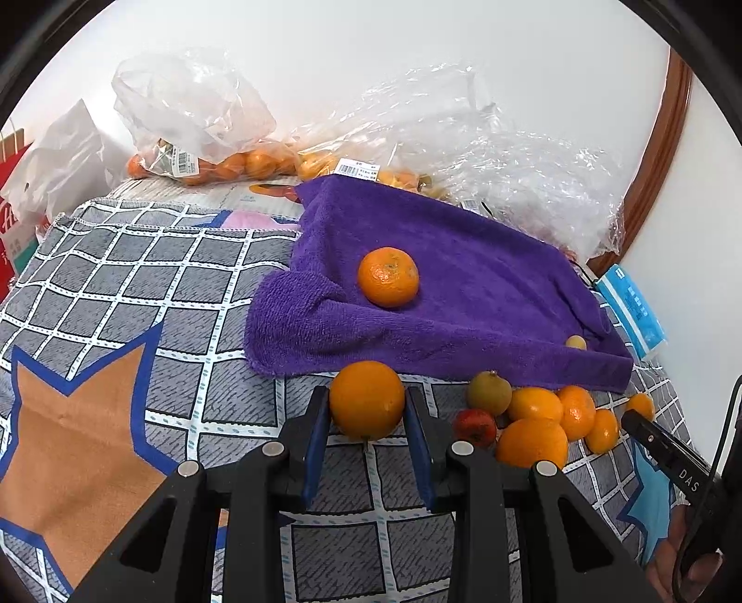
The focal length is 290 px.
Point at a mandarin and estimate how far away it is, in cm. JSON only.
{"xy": [388, 277], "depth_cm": 17.6}
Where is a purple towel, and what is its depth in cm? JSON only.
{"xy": [464, 288], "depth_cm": 24.3}
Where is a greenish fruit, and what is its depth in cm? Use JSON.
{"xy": [489, 393], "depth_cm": 14.6}
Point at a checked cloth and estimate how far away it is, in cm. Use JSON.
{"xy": [139, 279], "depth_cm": 15.3}
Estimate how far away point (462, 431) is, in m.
0.13
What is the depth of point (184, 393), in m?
0.11
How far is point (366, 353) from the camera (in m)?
0.15
